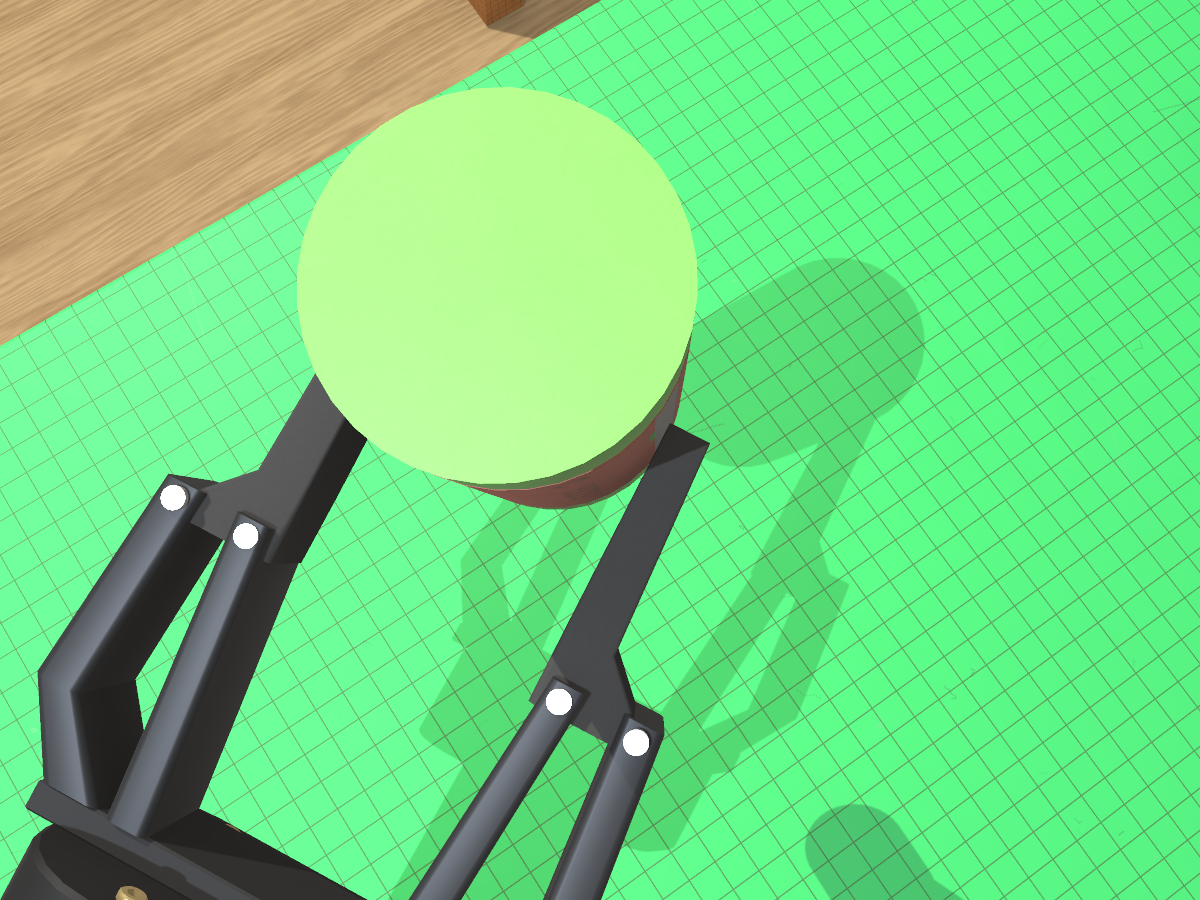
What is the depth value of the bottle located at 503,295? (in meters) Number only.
0.15

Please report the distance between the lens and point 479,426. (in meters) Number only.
0.15

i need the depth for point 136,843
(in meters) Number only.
0.21

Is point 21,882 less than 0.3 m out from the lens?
Yes

